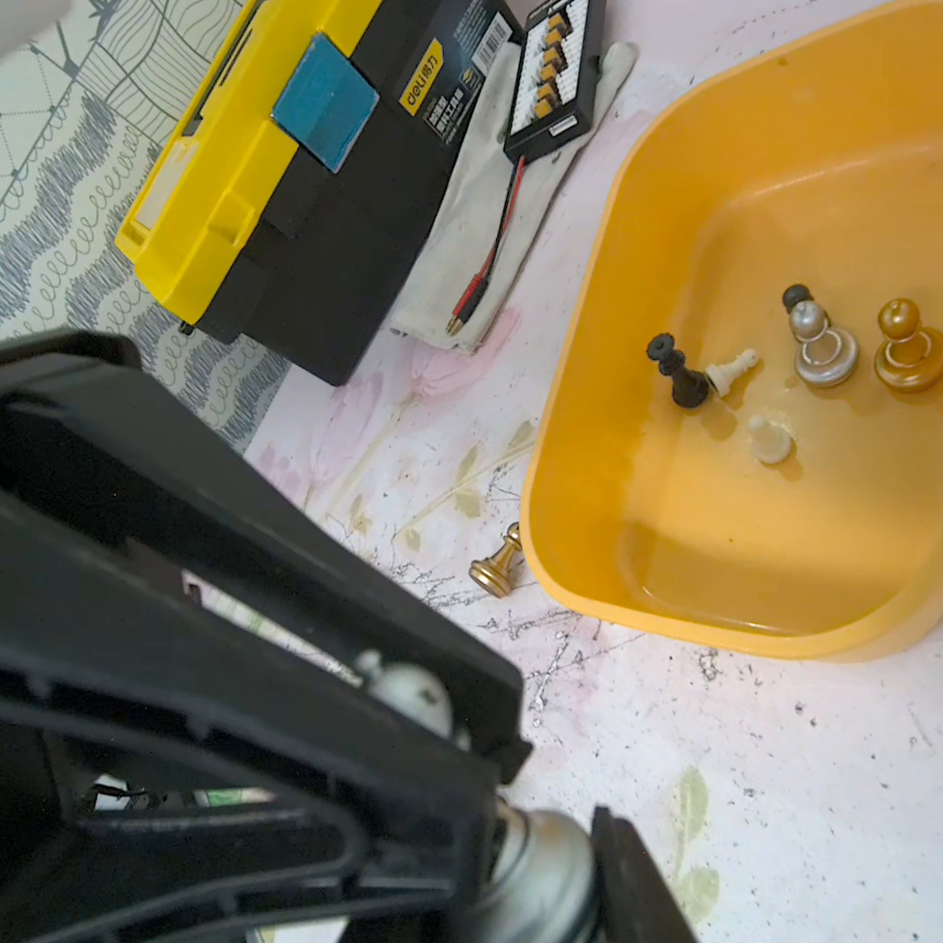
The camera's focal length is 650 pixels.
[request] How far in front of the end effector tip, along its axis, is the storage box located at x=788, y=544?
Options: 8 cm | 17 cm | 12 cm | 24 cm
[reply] 17 cm
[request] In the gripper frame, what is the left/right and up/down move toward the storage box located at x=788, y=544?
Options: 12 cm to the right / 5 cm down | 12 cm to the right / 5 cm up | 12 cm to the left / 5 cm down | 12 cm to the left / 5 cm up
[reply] 12 cm to the right / 5 cm down
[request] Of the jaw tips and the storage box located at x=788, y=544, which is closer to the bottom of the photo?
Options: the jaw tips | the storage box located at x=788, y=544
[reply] the jaw tips
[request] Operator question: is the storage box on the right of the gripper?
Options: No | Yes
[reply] Yes
